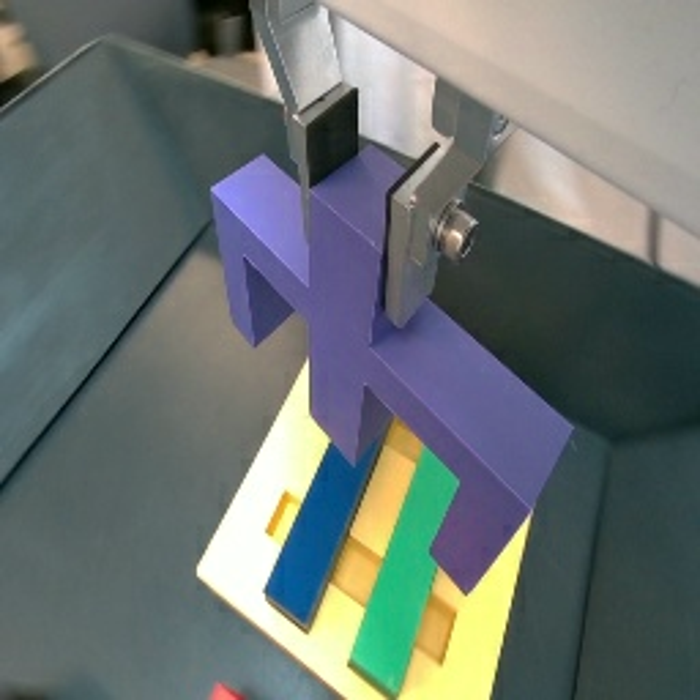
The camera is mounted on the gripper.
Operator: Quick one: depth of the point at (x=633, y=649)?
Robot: 33.0 cm
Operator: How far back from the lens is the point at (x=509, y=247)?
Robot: 41.2 cm
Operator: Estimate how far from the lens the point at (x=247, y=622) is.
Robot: 37.5 cm
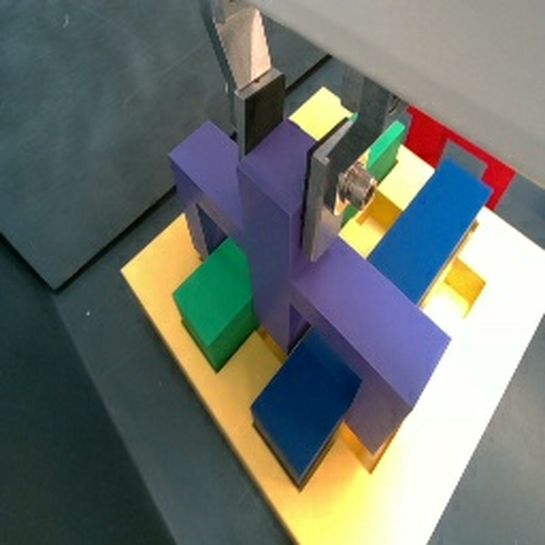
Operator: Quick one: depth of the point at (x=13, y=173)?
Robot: 28.1 cm
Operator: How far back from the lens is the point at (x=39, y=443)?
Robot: 18.6 cm
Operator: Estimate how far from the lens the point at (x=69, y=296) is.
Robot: 30.7 cm
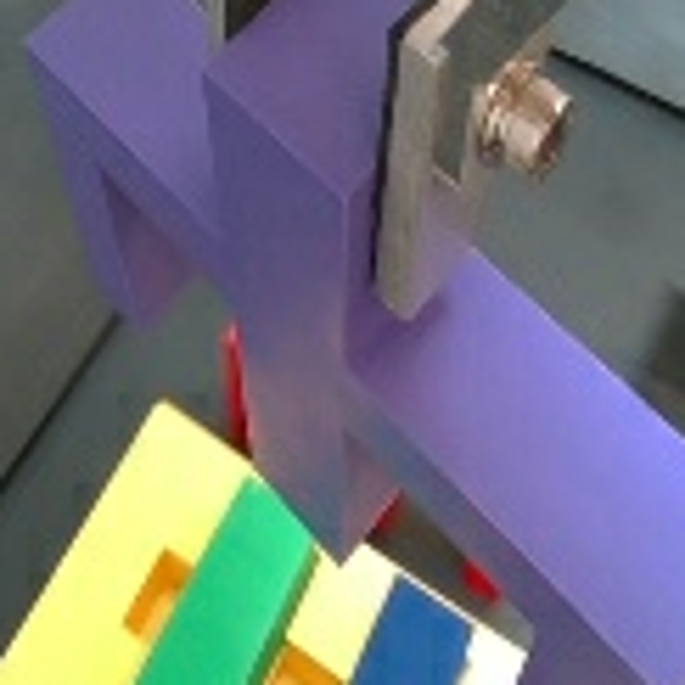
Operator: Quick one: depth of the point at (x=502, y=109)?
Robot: 11.4 cm
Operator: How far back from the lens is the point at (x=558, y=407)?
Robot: 15.2 cm
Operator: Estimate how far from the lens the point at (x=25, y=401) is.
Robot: 45.8 cm
